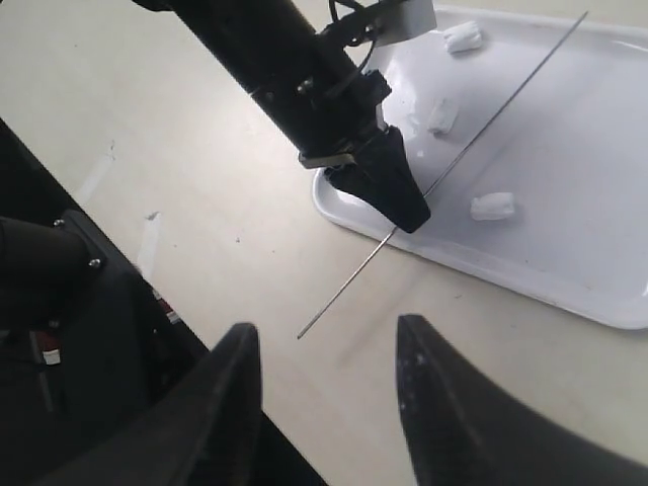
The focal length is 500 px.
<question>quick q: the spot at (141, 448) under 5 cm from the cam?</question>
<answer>no</answer>
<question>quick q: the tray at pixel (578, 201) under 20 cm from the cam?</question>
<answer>no</answer>
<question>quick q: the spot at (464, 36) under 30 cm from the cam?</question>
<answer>no</answer>
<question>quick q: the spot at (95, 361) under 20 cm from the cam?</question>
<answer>no</answer>
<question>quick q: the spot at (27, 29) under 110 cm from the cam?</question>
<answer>yes</answer>
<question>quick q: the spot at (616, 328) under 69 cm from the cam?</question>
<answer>yes</answer>
